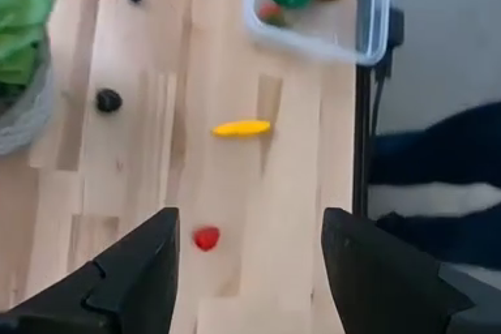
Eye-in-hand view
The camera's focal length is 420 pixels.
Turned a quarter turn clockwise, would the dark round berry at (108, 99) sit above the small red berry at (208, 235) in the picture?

yes

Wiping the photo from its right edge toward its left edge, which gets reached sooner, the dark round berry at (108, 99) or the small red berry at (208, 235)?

the small red berry

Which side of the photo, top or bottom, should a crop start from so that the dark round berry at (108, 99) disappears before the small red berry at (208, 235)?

top

